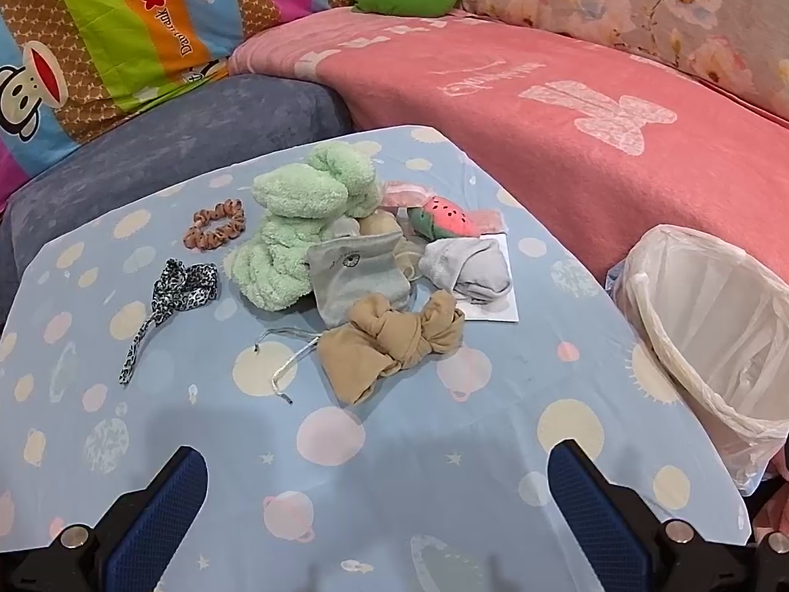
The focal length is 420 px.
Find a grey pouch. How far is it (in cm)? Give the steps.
Position in the image: (347, 270)
Edges: (313, 287), (398, 268)
Apparent span = sqrt((398 - 313)^2 + (287 - 268)^2) = 87 px
Actual span ≈ 6.9 cm
Distance = focal length * actual span / apparent span = 420 * 6.9 / 87 = 33.3 cm
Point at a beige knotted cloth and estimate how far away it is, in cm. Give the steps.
Position in the image: (381, 340)
Edges: (324, 371), (454, 298)
Apparent span = sqrt((454 - 324)^2 + (371 - 298)^2) = 149 px
Actual span ≈ 10.6 cm
Distance = focal length * actual span / apparent span = 420 * 10.6 / 149 = 29.9 cm
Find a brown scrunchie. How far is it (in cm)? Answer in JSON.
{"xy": [197, 238], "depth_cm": 42.6}
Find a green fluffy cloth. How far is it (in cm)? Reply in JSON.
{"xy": [303, 199], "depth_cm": 27.4}
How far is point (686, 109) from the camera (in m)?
0.550
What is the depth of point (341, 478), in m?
0.268
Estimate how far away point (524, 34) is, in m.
0.843
